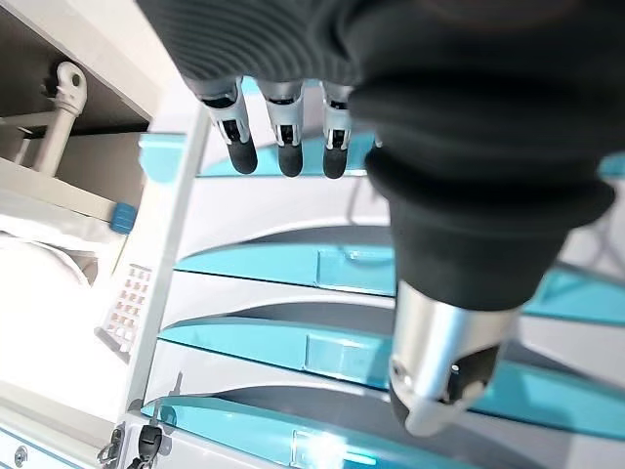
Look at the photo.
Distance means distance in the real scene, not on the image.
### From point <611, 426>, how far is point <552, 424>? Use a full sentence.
The distance of point <611, 426> from point <552, 424> is about 2.8cm.

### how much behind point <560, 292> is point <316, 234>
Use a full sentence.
The depth gap between point <560, 292> and the farther point <316, 234> is 7.1cm.

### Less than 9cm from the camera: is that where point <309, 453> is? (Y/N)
N

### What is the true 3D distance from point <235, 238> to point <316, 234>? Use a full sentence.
Point <316, 234> lies at a distance from point <235, 238> of about 8.5cm.

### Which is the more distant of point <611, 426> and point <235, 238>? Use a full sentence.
Comparing point <611, 426> with point <235, 238>, the object at greater depth is point <235, 238>.

